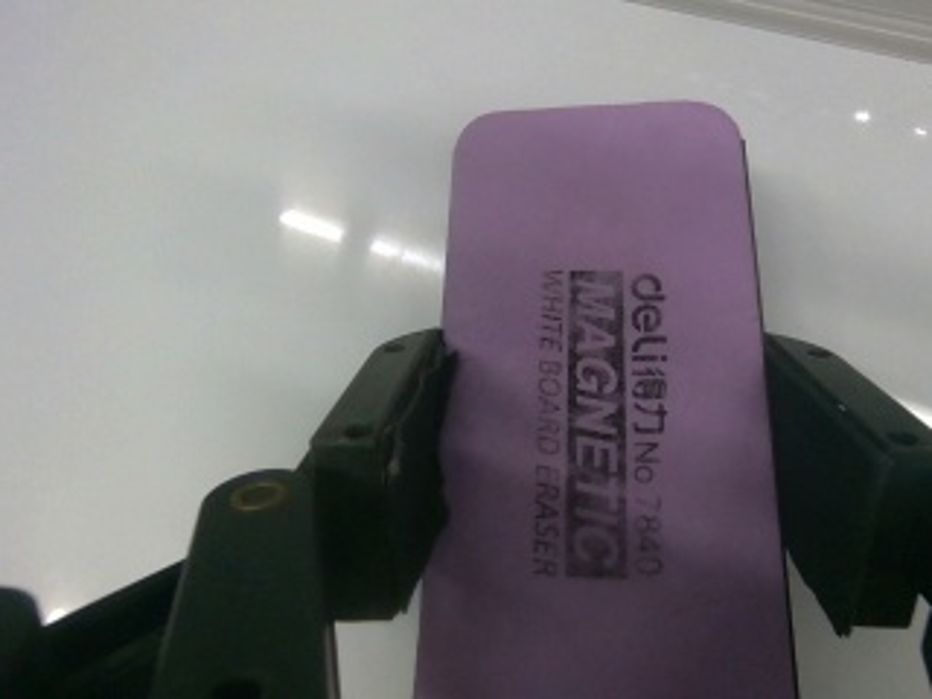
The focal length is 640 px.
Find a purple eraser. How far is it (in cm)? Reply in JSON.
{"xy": [607, 572], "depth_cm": 7.7}
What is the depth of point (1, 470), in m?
0.13
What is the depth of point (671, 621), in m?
0.07
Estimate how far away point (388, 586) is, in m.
0.07
